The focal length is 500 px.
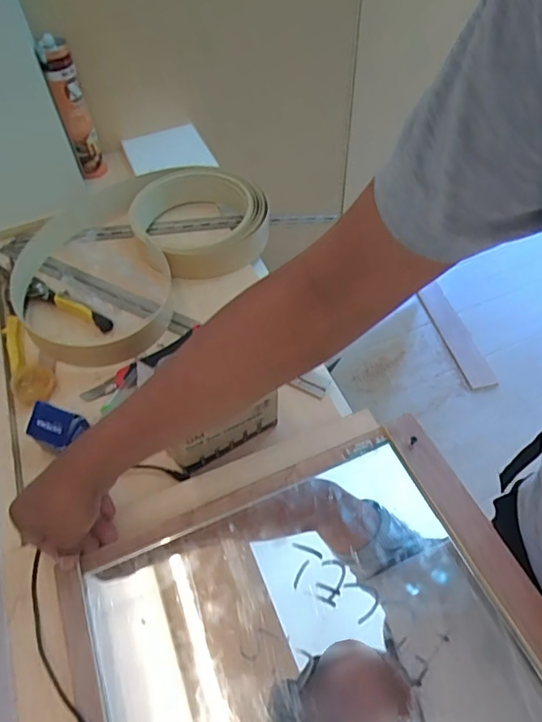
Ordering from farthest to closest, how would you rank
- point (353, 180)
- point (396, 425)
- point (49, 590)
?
point (353, 180)
point (396, 425)
point (49, 590)

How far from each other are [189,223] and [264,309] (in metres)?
0.547

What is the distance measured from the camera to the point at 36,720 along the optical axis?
418 millimetres

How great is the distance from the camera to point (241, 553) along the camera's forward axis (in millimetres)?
484

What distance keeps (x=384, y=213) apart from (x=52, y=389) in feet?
1.691

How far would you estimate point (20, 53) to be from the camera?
73.5 centimetres

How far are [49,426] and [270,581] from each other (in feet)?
0.971

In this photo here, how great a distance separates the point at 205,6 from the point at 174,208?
46.0cm

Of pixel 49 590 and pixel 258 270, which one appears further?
pixel 258 270

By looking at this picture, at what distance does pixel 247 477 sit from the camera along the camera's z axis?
53.3 centimetres

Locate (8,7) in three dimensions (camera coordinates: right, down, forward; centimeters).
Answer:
(-34.5, -46.5, 65.5)

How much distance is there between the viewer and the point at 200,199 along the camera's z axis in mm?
858

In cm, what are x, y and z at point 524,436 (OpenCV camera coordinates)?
(69.2, 20.5, 135.8)

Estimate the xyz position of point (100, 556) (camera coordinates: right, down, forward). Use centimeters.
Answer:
(-16.6, 18.9, 48.3)

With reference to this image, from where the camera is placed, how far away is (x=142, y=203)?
83.7 centimetres

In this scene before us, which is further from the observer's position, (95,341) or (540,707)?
(95,341)

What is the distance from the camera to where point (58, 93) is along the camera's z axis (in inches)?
31.49

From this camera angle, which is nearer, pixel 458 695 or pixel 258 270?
pixel 458 695

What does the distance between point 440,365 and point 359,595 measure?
4.071ft

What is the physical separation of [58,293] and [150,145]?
447 mm

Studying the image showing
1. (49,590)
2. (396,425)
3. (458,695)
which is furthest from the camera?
(396,425)

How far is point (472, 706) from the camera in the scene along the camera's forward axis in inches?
15.91

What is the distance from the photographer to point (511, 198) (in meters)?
0.245
